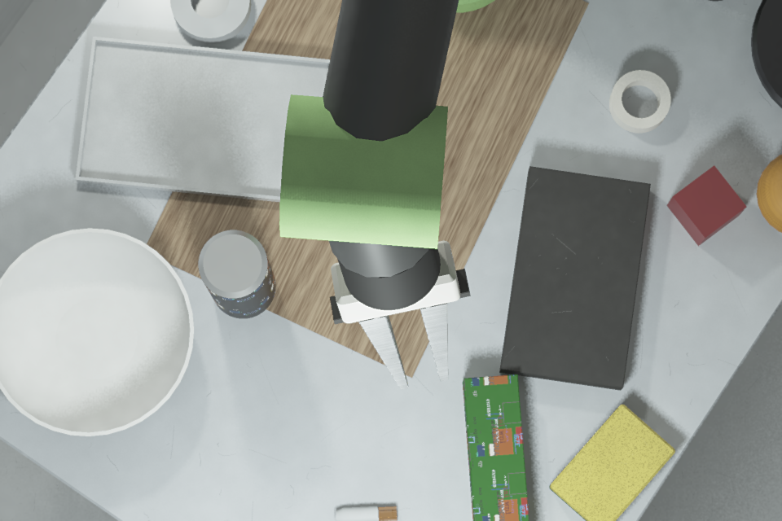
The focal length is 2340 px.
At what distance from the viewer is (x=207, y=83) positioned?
6.368 ft

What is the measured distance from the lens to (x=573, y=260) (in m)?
1.897

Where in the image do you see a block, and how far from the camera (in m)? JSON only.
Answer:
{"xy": [706, 205], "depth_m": 1.886}

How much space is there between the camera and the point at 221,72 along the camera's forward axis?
1942mm

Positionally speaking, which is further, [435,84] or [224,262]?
[224,262]

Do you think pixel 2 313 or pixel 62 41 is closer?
pixel 2 313

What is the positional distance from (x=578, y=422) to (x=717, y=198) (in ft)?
0.700

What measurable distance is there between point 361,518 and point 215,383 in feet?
0.535

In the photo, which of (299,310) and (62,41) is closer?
(299,310)

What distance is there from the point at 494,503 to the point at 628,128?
0.331m

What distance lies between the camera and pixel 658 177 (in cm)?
193.3

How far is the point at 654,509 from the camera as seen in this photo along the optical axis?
253.7 cm

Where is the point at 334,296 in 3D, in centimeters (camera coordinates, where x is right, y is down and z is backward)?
(-3.7, 2.3, -151.0)

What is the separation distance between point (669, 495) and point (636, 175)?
695 millimetres

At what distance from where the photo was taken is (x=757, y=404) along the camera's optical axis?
2.554m

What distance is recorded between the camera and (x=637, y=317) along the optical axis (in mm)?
1915

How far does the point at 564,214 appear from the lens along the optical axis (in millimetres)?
1903

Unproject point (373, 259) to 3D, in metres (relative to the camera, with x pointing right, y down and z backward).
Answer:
(-0.010, -0.001, -1.401)

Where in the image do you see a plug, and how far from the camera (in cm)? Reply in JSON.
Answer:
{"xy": [366, 514], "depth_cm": 187.9}
